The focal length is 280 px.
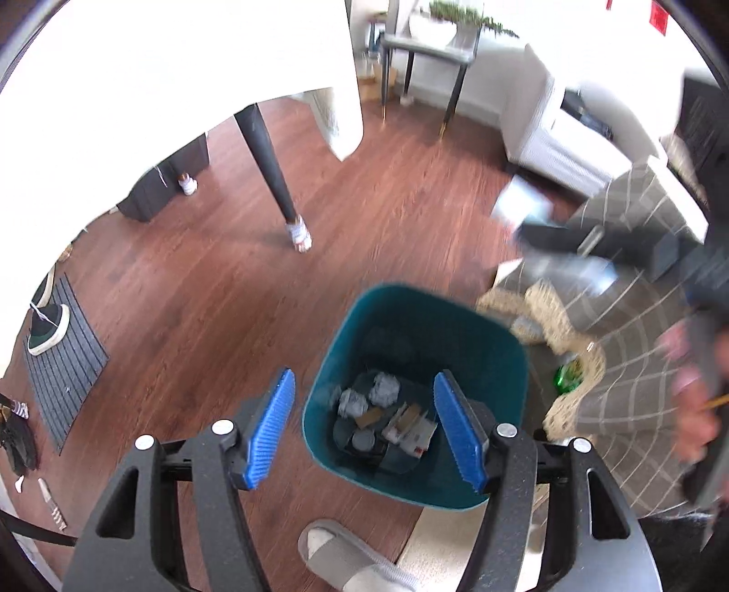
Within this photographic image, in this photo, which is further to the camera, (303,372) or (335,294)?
(335,294)

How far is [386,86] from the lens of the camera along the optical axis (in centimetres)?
102.3

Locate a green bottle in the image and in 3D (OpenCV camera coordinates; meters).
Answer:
(565,376), at (0.373, 0.136, 0.400)

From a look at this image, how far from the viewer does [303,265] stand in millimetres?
673

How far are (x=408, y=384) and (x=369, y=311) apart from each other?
0.260m

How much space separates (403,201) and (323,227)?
0.270 meters

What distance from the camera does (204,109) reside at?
199mm

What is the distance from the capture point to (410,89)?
4.293 feet

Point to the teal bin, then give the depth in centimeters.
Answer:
(413, 346), 43.5 centimeters

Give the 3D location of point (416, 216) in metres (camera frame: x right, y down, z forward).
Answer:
(0.160, -0.251, 0.792)

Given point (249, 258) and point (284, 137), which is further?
point (284, 137)

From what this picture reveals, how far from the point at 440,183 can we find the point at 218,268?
0.761m

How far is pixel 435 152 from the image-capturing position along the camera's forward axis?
1014mm

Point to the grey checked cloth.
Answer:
(638,346)

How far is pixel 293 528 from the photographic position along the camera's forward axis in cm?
38.3

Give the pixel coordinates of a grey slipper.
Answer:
(351, 558)

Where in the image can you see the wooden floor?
[205,292]

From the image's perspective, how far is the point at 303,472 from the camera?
1.460 ft

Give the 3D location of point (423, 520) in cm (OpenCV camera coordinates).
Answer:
(11.7, 41.7, 40.5)

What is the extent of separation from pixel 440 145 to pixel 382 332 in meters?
1.021

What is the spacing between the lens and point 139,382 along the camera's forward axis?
1.582ft

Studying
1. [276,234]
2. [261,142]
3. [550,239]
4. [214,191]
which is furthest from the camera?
[214,191]

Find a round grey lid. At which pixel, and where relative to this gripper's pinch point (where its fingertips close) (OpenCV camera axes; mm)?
(363, 441), offset (3, 212, 324)
